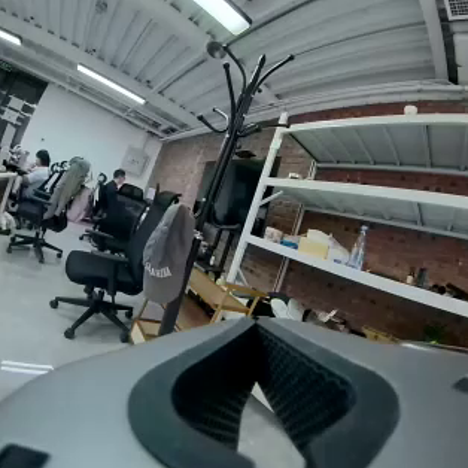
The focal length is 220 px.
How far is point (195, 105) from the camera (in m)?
3.70
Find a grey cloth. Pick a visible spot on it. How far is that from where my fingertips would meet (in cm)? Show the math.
Where the fingertips would meet: at (266, 313), depth ≈ 11.0 cm
Grey cloth: at (169, 243), depth ≈ 57.9 cm
Ahead = object depth − fingertip depth = 57.9 − 11.0 = 46.9 cm
Right of the fingertips ≈ -22.9 cm
Down from the fingertips ≈ 3.7 cm
Distance = √(ahead² + right² + down²) = √(46.9² + (-22.9)² + 3.7²) = 52.3 cm
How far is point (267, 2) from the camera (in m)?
1.45
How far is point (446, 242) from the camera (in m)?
1.19
